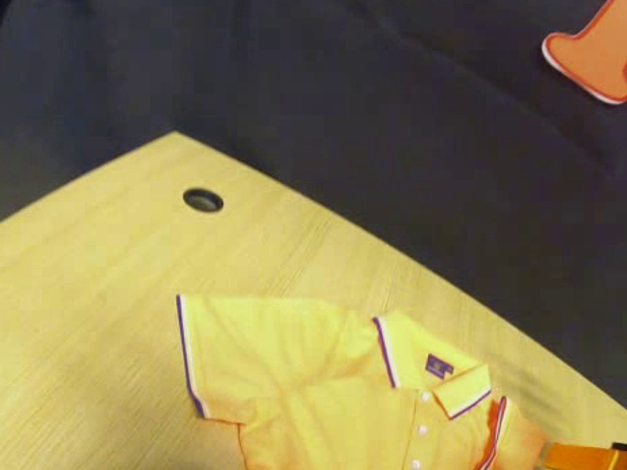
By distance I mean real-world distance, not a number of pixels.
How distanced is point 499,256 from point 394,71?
0.331 meters

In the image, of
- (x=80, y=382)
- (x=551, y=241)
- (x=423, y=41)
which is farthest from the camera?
(x=551, y=241)

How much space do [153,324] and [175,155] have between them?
0.395 metres

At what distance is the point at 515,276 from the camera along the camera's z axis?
2.035ft

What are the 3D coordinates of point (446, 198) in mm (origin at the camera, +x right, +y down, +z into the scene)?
(189, -63, 596)

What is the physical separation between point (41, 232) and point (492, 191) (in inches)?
22.48

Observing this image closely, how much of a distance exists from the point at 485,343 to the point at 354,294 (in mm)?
233

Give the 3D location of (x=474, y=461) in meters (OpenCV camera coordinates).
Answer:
(0.195, 0.273, 0.402)

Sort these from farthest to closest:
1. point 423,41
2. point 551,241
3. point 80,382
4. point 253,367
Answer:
point 551,241 → point 423,41 → point 253,367 → point 80,382

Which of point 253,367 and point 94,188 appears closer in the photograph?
point 253,367

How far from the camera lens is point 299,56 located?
1.813 feet

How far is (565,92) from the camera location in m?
0.438

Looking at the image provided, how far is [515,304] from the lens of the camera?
643 mm

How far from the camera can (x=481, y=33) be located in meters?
0.447

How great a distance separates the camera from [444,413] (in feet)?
1.464

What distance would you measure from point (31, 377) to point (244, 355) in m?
0.206

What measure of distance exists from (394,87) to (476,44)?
0.130 m

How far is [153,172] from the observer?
0.617 m

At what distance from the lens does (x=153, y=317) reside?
0.399 meters

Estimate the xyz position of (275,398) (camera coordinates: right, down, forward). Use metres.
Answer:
(-0.033, 0.175, 0.380)

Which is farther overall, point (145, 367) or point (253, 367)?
point (253, 367)

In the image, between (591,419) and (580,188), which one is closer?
(580,188)

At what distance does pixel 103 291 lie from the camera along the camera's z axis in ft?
1.305
